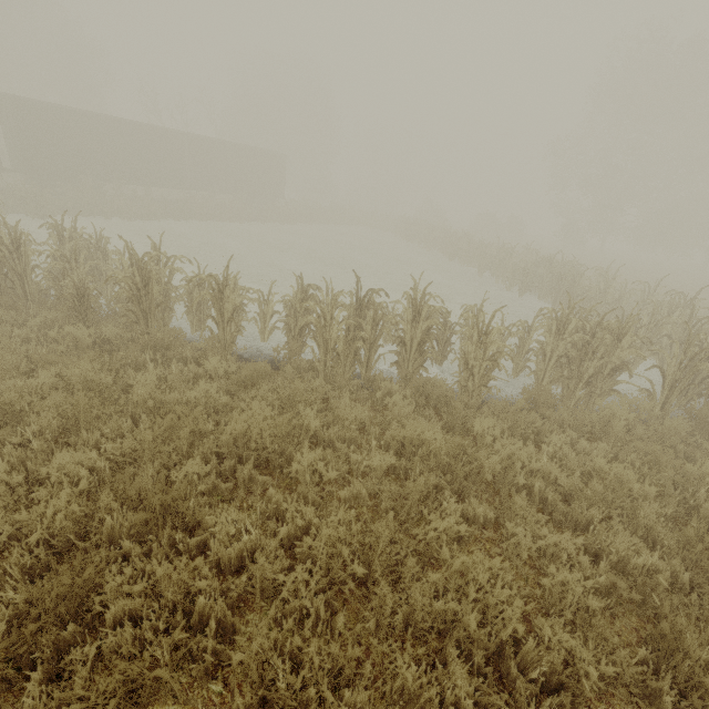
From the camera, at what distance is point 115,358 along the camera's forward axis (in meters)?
5.70

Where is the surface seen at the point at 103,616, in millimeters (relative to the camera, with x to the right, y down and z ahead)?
(-1980, 2067, 2797)

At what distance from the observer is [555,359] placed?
678 centimetres

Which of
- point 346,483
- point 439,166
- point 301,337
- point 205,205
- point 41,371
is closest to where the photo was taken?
point 346,483

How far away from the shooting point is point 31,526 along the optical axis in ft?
9.63

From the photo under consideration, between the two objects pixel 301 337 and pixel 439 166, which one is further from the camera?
pixel 439 166

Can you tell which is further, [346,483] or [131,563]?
[346,483]

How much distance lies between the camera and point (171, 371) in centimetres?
567

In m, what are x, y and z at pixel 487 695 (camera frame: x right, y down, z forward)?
(0.93, 2.36, 2.46)

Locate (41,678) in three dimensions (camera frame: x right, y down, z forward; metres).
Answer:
(-2.05, 2.12, 2.32)

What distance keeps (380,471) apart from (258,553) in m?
1.86

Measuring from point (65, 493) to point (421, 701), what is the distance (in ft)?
10.5

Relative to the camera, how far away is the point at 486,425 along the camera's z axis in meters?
4.77

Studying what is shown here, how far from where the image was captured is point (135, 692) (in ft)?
7.74

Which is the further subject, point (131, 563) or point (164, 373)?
point (164, 373)

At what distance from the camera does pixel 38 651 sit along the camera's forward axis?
253cm

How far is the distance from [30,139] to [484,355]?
2698 cm

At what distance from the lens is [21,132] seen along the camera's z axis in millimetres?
19188

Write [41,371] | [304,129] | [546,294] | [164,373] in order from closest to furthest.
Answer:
[41,371]
[164,373]
[546,294]
[304,129]
